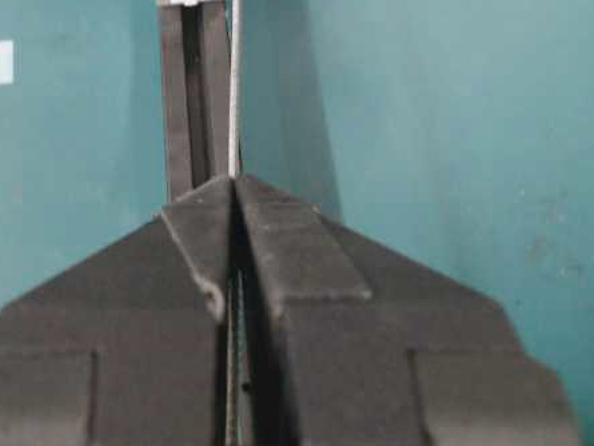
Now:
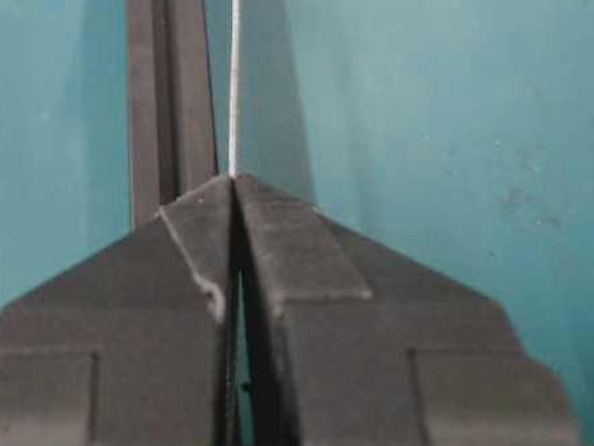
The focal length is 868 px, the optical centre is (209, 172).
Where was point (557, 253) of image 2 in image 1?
[581, 299]
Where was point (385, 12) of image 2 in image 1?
[411, 72]
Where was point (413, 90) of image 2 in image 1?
[439, 146]
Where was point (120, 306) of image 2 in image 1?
on the gripper
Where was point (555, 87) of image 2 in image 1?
[578, 135]
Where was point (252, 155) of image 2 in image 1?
hidden
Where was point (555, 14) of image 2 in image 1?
[577, 62]
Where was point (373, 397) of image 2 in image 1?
on the gripper
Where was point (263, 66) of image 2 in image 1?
[297, 131]
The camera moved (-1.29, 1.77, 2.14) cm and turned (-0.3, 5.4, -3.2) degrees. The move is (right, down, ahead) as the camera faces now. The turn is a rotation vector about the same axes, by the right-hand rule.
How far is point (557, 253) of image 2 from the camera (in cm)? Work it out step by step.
Match in image 1: (581, 299)
Lens distortion: small
Corrected for the turn = (581, 299) rotated by (0.3, -5.4, 3.2) degrees = (480, 308)
Shift in x = 480 - 557 = -77 px
Pixels from centre = 480 - 209 = 271 px
Depth = (focal length * move right - pixels from centre * move ahead) / shift = (868 * (-1.29) - 271 * 2.14) / (-77) = (-1119.72 - 579.94) / (-77) = -1699.66 / (-77) = 22.1 cm
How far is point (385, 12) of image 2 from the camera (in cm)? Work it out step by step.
Match in image 1: (411, 72)
Lens distortion: small
Corrected for the turn = (411, 72) rotated by (0.3, -5.4, 3.2) degrees = (332, 78)
Shift in y = 78 - 12 = 66 px
Pixels from centre = 78 - 172 = -94 px
Depth = (focal length * move down - pixels from centre * move ahead) / shift = (868 * 1.77 - (-94) * 2.14) / 66 = (1536.36 - (-201.16)) / 66 = 1737.52 / 66 = 26.3 cm
